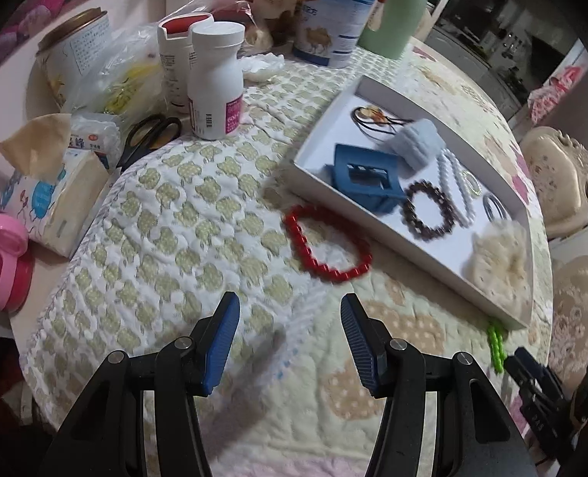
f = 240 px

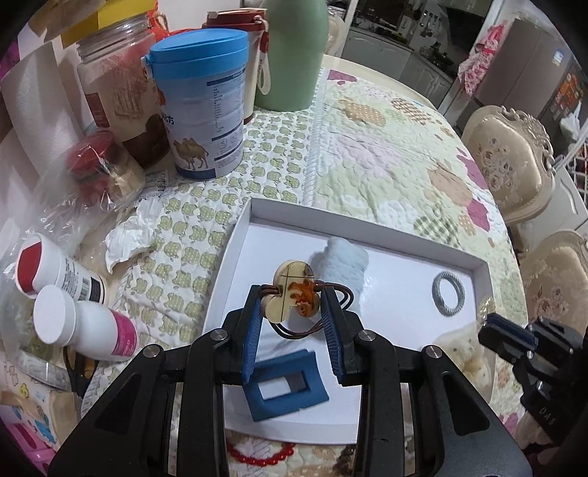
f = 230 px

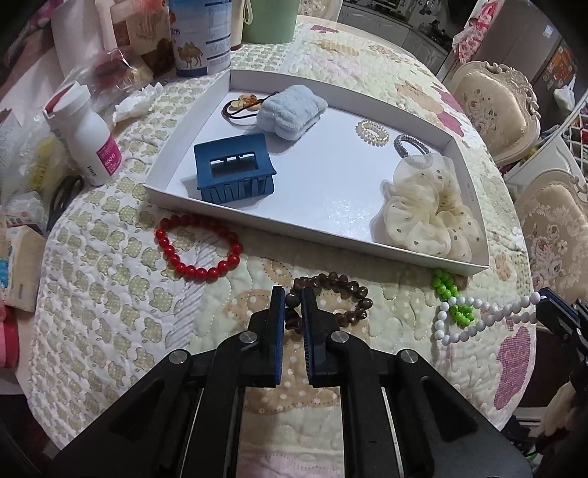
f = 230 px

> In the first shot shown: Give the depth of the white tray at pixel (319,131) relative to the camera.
0.206 metres.
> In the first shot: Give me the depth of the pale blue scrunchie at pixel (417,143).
0.207 metres.
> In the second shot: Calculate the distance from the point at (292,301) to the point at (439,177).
0.404 metres.
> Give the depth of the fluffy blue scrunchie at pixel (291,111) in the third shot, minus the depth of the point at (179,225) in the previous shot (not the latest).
-0.038 metres.
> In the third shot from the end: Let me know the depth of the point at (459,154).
0.271 metres.
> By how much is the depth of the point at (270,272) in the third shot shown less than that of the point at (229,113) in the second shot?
0.031 metres.
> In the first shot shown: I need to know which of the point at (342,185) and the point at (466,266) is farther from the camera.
The point at (466,266).
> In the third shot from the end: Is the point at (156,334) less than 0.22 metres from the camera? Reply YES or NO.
YES.
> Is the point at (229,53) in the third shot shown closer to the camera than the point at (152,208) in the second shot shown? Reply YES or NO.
NO.
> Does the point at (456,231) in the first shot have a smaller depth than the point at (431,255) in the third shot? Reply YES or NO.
NO.
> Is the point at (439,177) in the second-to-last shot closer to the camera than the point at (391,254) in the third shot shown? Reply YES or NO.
NO.
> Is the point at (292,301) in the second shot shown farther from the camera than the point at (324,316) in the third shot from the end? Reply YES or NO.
NO.
